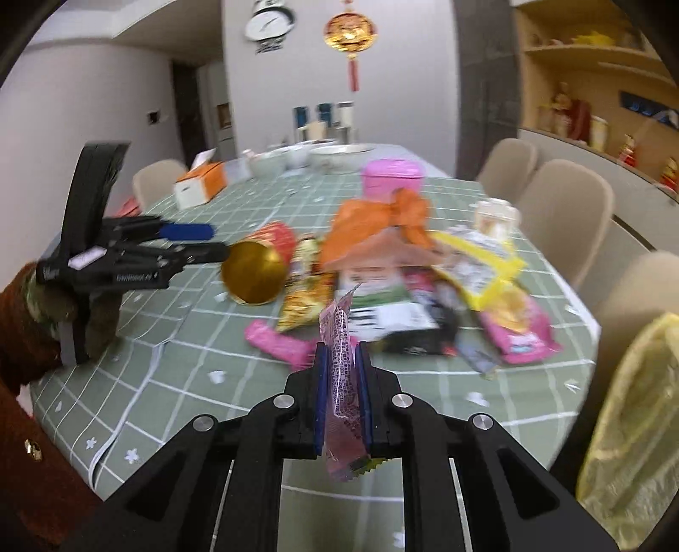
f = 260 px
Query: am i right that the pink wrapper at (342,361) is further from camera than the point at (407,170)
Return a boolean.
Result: False
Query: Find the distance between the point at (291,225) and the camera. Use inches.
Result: Around 15.8 in
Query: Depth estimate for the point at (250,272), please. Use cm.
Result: Around 25.0 cm
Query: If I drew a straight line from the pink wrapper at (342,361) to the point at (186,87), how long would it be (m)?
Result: Around 4.225 m
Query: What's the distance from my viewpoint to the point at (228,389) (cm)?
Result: Around 17.9 cm
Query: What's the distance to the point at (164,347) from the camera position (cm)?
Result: Around 21.2 cm
